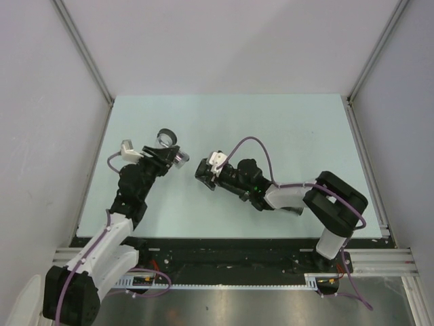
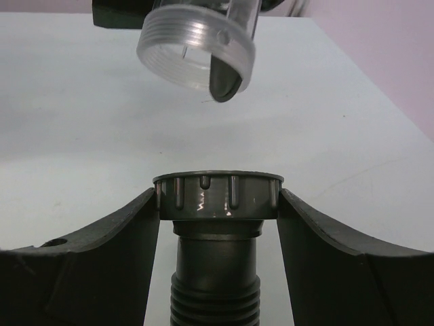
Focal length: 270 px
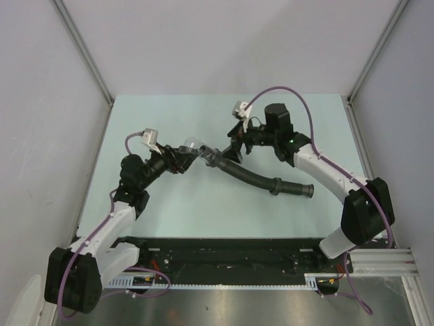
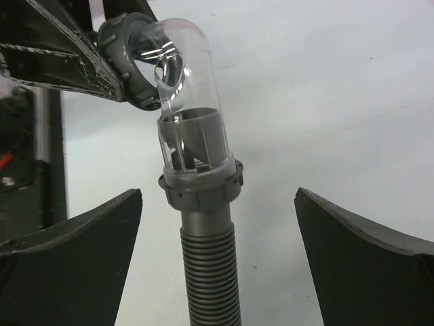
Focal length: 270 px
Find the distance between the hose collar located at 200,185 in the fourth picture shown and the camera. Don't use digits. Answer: nineteen centimetres
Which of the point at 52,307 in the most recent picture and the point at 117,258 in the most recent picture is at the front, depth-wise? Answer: the point at 52,307 in the most recent picture
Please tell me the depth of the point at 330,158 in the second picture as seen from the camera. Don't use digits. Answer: forty centimetres
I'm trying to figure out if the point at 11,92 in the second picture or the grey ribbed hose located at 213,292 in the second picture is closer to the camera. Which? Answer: the grey ribbed hose located at 213,292 in the second picture
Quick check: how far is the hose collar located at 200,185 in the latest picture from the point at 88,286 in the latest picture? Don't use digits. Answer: ten centimetres
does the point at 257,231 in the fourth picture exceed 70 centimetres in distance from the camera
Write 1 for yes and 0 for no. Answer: 0
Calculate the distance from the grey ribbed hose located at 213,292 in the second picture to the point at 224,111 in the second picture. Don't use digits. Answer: thirty-three centimetres
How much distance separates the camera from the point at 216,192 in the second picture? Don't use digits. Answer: twelve centimetres
